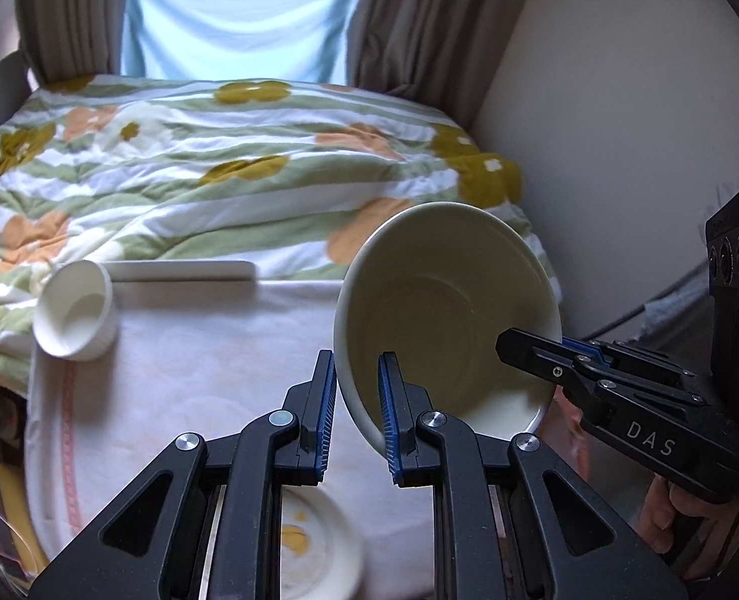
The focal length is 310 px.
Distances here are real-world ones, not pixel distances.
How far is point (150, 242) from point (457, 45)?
1.30m

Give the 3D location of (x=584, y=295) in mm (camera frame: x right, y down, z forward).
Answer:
(683, -7, 810)

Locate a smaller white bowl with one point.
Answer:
[75,321]

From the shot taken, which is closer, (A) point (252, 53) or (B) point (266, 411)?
(B) point (266, 411)

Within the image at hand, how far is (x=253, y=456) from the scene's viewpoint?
0.06m

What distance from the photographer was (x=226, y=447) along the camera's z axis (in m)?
0.07

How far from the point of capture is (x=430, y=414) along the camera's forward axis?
84 mm

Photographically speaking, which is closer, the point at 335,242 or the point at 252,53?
the point at 335,242

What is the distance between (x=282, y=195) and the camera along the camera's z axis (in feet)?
1.93

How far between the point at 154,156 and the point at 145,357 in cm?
62.8

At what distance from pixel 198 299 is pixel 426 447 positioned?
30.4 cm

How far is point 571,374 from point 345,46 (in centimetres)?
147.8

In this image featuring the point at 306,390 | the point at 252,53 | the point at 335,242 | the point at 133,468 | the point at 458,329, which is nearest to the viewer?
the point at 306,390

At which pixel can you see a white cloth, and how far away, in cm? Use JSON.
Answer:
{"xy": [198, 376], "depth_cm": 26.6}

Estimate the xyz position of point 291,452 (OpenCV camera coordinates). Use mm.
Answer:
(-20, 39, 71)

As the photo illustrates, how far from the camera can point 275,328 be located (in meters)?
0.32

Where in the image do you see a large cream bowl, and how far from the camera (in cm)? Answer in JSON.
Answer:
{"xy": [448, 316], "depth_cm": 16.1}

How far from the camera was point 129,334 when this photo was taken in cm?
25.7

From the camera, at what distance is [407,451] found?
2.94 inches

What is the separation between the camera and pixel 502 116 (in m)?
1.03
